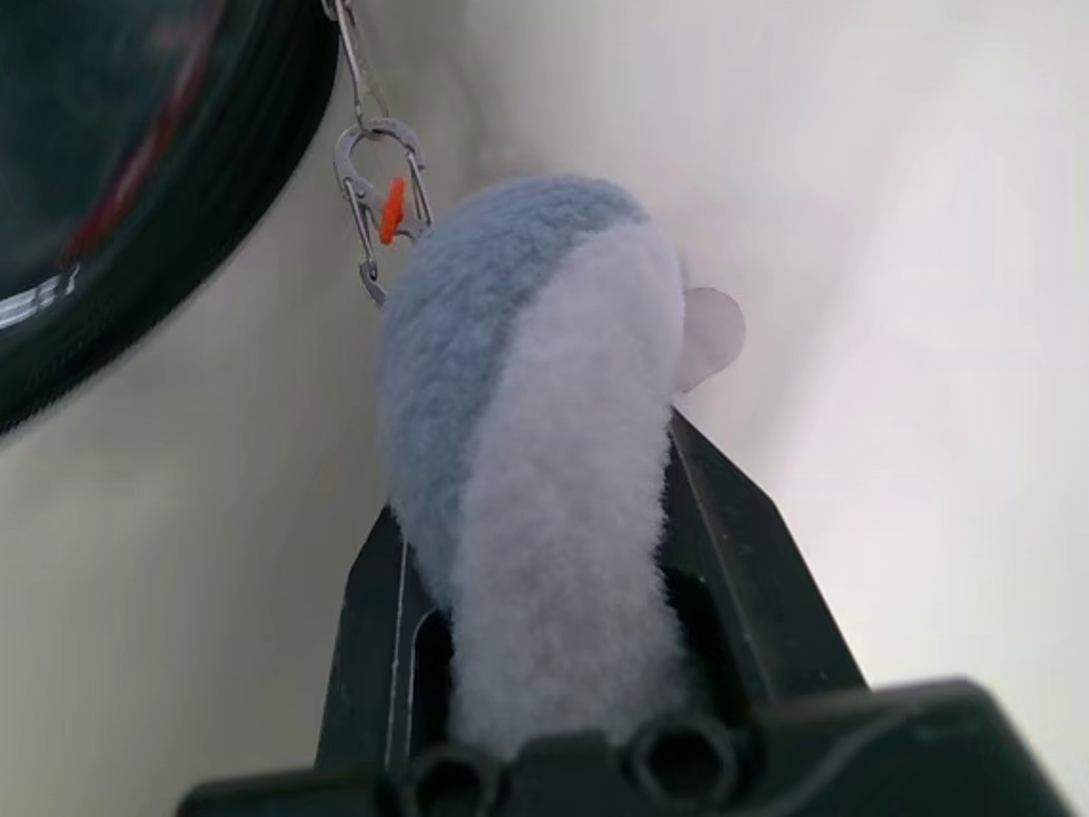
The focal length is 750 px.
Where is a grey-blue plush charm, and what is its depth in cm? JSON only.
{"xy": [526, 458], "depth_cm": 6.1}
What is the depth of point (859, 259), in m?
0.144
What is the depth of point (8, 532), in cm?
12.6
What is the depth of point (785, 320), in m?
0.140
